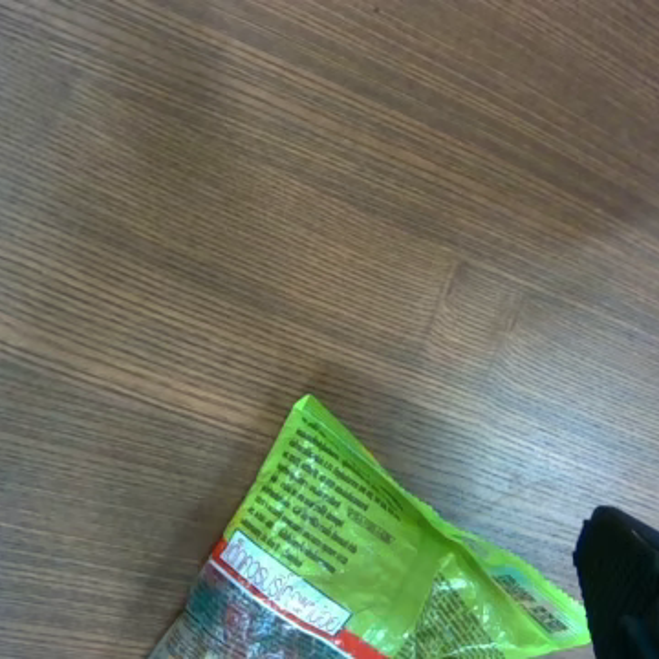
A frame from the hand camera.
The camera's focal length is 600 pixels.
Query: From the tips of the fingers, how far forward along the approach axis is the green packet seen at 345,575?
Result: ~3.1 inches
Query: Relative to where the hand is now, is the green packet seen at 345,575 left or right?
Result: right
